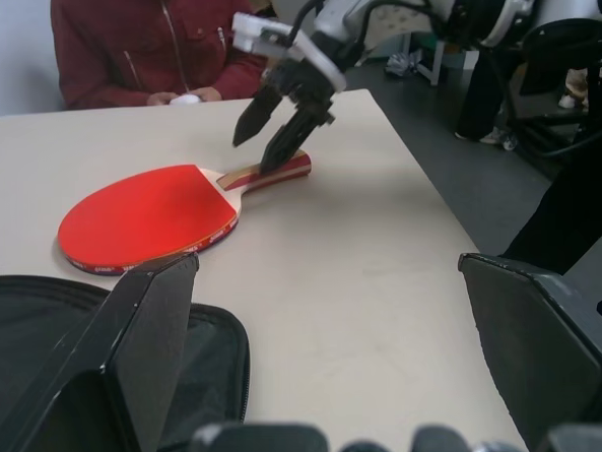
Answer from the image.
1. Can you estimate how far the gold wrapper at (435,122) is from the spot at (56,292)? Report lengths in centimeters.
The camera can't see the gold wrapper from here.
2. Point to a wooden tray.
No wooden tray in view, so I can't say.
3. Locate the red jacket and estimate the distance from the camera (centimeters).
(155,42), 84.5cm
